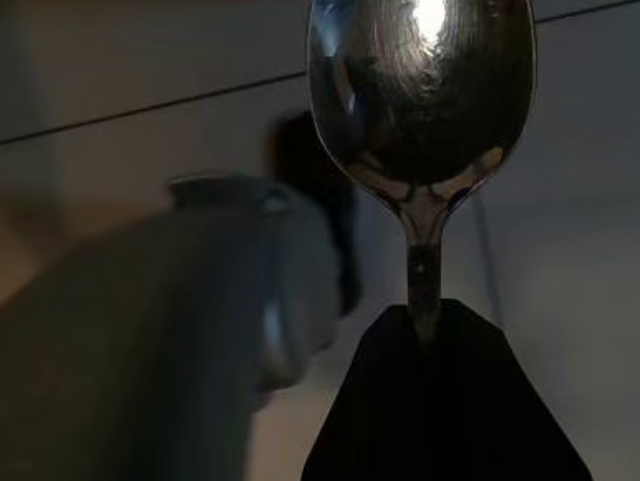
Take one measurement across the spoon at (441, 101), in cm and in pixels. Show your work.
Real span: about 3.6 cm
Edges: (310, 101), (529, 101)
Span in the image = 529 - 310 = 219 px
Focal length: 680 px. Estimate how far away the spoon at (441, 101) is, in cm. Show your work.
Distance = focal length * real span / span in the image = 680 * 3.6 / 219 = 11.2 cm
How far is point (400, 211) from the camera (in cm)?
11.2
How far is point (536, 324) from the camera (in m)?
0.63
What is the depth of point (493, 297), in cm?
62.7
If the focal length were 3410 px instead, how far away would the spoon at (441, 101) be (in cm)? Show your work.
Distance = focal length * real span / span in the image = 3410 * 3.6 / 219 = 56.1 cm
